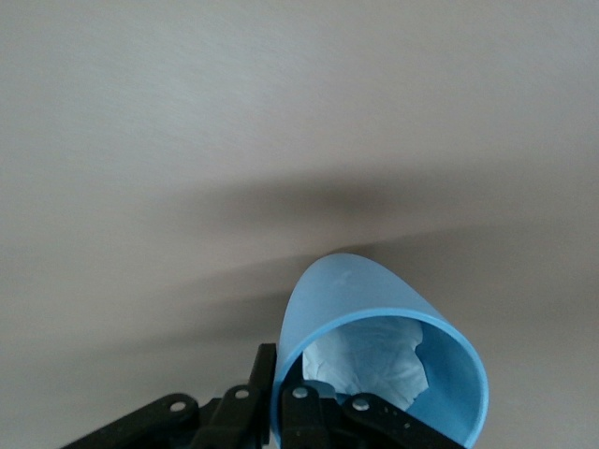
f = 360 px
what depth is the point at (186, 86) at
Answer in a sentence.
The point at (186, 86) lies at roughly 209 mm from the camera.
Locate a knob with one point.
I don't see the knob anywhere in the frame.
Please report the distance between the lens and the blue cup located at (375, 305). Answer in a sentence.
The camera sees the blue cup located at (375, 305) at a depth of 129 mm.
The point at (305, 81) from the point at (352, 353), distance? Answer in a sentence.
The distance from the point at (305, 81) to the point at (352, 353) is 156 mm.
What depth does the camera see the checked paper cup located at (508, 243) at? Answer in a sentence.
I can't answer that: there isn't a checked paper cup in the photo.
